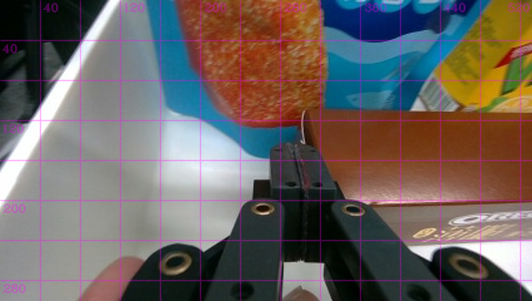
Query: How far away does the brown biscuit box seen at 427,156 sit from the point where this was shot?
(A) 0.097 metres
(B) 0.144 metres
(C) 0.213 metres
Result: A
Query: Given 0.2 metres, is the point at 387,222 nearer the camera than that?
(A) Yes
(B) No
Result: A
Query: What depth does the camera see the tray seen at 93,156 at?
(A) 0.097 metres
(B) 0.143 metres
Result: A
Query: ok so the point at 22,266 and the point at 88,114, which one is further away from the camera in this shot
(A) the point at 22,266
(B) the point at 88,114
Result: B
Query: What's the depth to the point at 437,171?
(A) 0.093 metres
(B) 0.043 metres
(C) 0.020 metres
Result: A
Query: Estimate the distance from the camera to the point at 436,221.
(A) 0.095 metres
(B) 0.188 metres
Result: A
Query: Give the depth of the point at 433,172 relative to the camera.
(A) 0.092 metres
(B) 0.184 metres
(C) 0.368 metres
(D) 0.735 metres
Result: A
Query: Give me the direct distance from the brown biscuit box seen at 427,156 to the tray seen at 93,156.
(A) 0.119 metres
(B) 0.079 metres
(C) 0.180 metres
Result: A
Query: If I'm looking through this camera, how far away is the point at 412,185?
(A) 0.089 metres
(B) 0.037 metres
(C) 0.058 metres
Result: A
